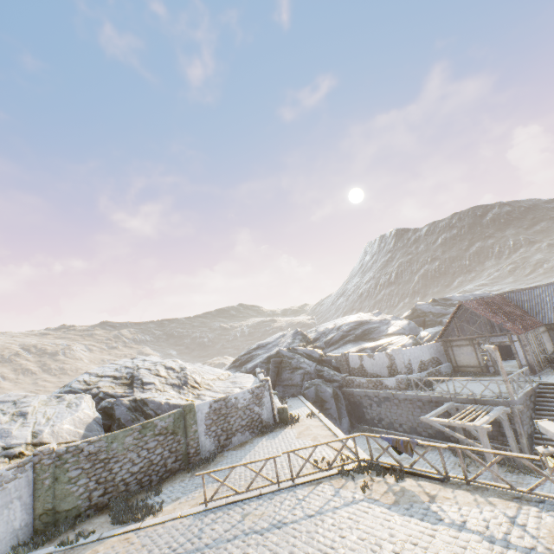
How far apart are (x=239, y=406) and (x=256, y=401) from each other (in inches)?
55.1

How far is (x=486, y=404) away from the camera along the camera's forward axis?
16.7 m

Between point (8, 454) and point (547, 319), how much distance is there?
114ft

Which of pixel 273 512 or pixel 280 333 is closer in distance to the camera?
pixel 273 512

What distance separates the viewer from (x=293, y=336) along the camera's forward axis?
123ft

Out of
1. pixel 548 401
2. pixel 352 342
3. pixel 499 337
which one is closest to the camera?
pixel 548 401

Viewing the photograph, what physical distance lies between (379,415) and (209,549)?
60.3 feet

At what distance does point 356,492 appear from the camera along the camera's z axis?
9922 mm

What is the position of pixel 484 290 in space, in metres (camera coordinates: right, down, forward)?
(52.30, 3.38, 69.88)

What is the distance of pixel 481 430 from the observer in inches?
548

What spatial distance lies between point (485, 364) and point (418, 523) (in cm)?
1873

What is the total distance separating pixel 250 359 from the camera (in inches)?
1486

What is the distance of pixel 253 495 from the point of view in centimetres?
1095

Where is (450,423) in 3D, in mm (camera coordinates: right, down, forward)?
(9487, 8020, 15141)

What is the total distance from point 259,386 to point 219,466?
5607 mm

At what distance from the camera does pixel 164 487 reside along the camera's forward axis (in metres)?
13.2

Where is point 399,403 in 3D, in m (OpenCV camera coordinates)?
(9.62, 9.96, 21.75)

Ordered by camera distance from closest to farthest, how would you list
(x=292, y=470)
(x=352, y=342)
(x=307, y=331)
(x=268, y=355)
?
(x=292, y=470) → (x=268, y=355) → (x=352, y=342) → (x=307, y=331)

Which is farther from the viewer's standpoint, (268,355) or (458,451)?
(268,355)

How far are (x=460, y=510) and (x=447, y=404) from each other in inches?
432

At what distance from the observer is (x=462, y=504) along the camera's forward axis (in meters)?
8.34

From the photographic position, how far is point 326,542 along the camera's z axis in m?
7.89

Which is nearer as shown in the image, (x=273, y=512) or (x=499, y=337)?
(x=273, y=512)
